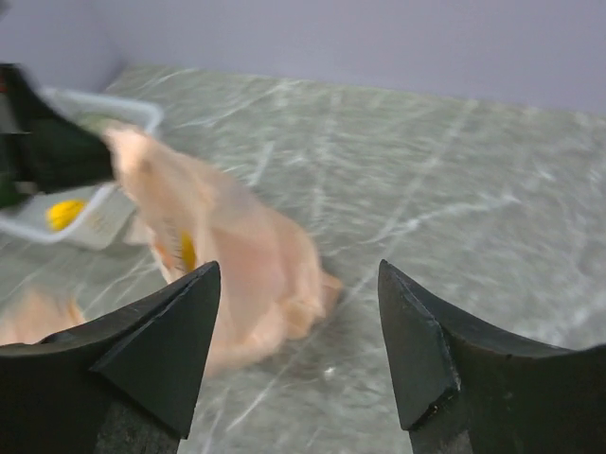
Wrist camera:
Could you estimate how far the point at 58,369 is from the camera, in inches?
The depth is 2.2 in.
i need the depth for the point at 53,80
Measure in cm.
Approximately 75.9 cm.
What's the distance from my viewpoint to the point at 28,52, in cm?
Depth: 70.7 cm.
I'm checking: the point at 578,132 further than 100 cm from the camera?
nope
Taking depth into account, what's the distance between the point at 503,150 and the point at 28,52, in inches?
I'd say 34.4 in.
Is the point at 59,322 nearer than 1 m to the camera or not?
yep
